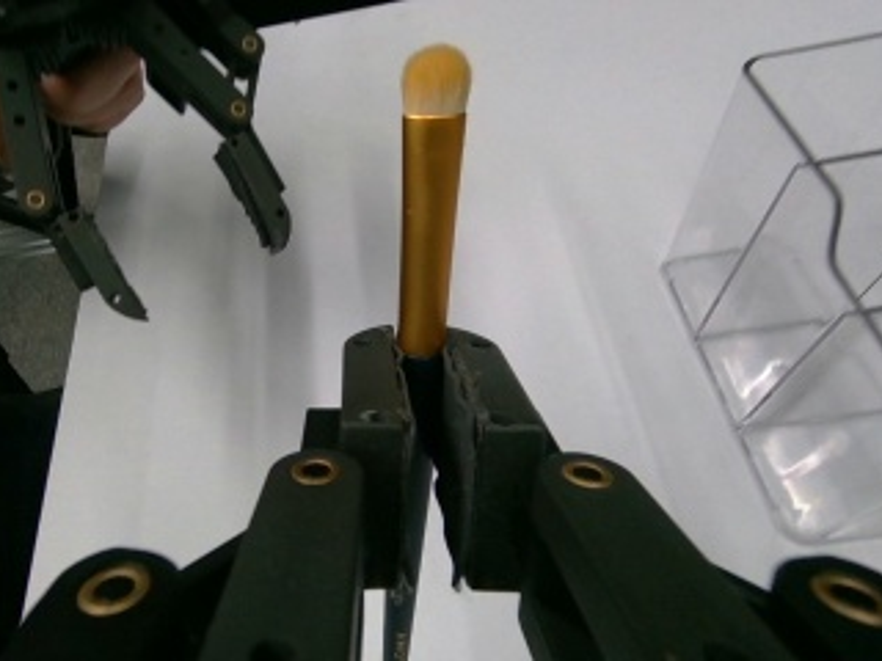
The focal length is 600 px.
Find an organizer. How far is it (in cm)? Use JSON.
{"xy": [803, 254], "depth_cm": 17.2}
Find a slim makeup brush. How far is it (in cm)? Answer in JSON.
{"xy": [434, 81], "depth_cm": 7.0}
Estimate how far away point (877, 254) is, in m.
0.212
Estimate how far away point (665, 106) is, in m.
0.325
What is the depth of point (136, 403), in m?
0.280
